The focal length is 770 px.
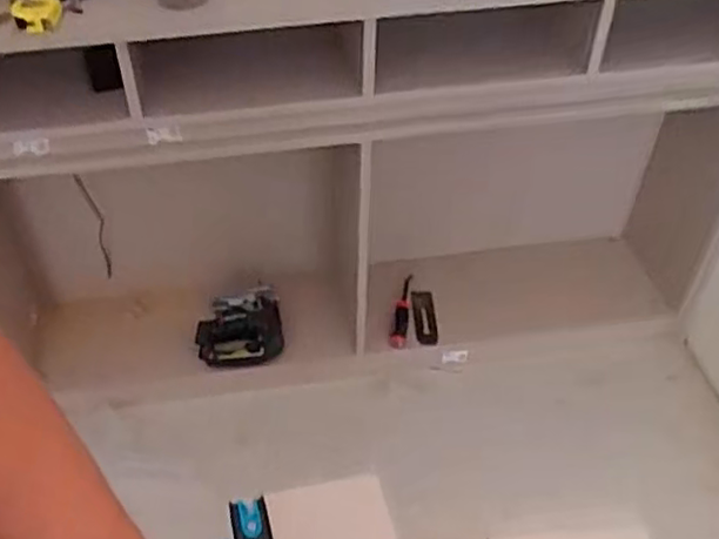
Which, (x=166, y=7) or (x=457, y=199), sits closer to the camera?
(x=166, y=7)

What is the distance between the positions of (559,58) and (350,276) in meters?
0.65

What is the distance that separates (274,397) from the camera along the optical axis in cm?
178.9

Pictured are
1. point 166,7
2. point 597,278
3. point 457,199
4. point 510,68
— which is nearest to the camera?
point 166,7

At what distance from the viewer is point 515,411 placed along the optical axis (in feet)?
6.02

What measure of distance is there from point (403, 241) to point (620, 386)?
24.16 inches

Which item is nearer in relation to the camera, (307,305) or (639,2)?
(639,2)

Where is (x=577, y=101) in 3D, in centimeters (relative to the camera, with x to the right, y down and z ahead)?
(38.4, -29.4, 145.5)

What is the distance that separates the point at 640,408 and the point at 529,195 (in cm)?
56.5

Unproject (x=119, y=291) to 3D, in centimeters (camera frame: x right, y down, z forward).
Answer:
(-58.6, 5.6, 183.4)

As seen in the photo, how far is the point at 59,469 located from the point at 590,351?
1626mm

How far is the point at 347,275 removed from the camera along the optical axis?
69.58 inches

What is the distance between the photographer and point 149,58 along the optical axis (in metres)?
1.28

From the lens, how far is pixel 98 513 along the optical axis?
15.24 inches

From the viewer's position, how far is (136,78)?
1.33m

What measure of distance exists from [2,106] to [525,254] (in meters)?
1.26

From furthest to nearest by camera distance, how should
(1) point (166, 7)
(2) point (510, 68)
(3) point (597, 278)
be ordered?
(3) point (597, 278), (2) point (510, 68), (1) point (166, 7)

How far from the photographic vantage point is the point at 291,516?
0.49 meters

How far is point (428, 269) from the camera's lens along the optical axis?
6.753 ft

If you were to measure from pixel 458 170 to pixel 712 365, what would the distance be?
801mm

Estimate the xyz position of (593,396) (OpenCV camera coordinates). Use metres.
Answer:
(0.538, 0.299, 1.819)

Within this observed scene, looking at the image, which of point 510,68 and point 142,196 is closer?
point 510,68

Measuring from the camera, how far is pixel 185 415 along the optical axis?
1789mm
